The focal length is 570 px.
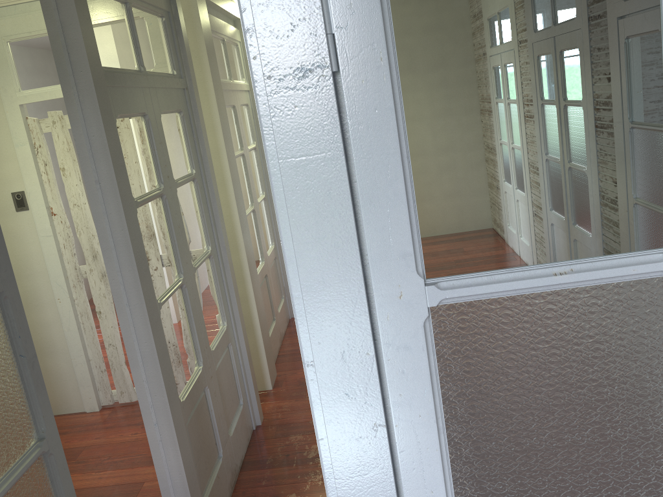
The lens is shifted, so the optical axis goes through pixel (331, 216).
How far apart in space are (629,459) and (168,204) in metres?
2.19

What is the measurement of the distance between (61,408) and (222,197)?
1988 millimetres

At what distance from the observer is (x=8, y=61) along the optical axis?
3.62 m

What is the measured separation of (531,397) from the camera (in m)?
0.89

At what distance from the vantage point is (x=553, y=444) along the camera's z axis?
35.7 inches

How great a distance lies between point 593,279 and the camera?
84 cm

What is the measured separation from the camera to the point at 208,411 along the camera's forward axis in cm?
282

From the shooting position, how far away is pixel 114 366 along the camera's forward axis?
4078 millimetres

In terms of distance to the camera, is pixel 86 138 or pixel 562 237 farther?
pixel 86 138

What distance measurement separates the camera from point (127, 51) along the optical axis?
538 cm

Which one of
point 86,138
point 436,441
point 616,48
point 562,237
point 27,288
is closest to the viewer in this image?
point 616,48

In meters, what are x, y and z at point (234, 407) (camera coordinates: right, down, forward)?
(-0.55, 1.08, 3.25)

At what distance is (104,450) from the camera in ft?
11.7

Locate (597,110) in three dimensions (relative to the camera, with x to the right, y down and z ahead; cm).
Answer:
(37, -15, 80)

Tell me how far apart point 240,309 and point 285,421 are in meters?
0.77

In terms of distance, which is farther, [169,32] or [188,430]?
[169,32]

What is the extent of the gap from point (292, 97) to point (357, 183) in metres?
0.15

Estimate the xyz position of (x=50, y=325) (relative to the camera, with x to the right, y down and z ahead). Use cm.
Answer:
(-196, 76, 400)

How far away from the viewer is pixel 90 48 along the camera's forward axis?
79.4 inches

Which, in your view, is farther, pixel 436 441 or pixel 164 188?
pixel 164 188

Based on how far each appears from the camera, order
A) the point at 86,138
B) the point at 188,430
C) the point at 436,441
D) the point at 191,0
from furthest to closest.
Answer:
the point at 191,0 > the point at 188,430 > the point at 86,138 > the point at 436,441

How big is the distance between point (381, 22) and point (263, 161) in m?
4.31

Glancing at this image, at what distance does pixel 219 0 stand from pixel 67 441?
125 inches
